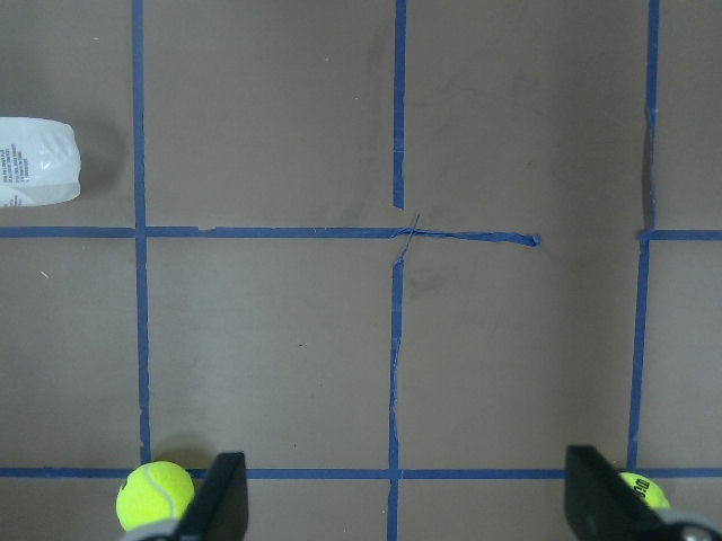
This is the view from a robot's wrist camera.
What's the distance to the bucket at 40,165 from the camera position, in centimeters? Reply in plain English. The z-distance from the camera to the bucket at 40,165 is 42 cm.
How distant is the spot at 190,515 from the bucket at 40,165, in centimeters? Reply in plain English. The actual distance between the bucket at 40,165 and the spot at 190,515 is close to 41 cm.
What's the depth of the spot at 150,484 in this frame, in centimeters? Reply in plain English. The spot at 150,484 sits 46 cm from the camera.
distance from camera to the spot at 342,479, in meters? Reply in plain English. The spot at 342,479 lies at roughly 0.51 m from the camera.
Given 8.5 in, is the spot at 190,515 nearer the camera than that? Yes
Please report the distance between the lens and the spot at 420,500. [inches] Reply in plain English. The z-distance from the camera to the spot at 420,500 is 20 in.
